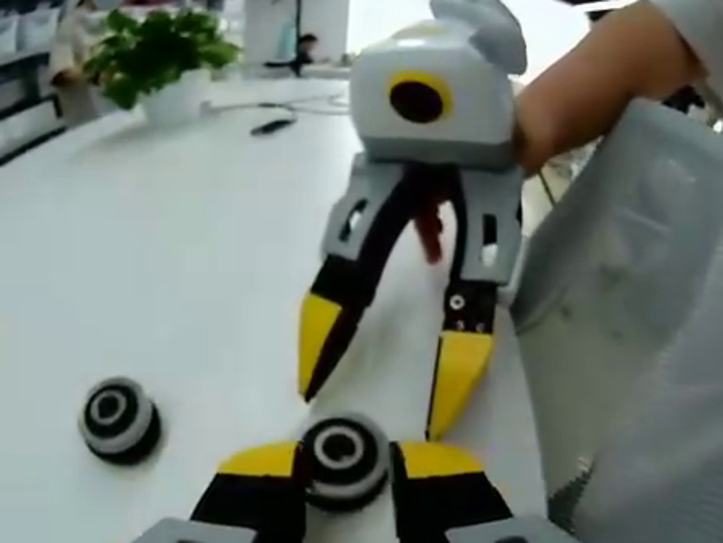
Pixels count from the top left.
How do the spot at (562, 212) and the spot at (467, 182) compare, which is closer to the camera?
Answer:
spot at (467, 182)
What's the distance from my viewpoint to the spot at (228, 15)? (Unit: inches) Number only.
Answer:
120.0
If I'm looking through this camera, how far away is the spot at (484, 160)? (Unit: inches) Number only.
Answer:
5.8
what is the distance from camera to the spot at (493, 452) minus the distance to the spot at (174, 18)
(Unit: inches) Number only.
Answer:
-14.4
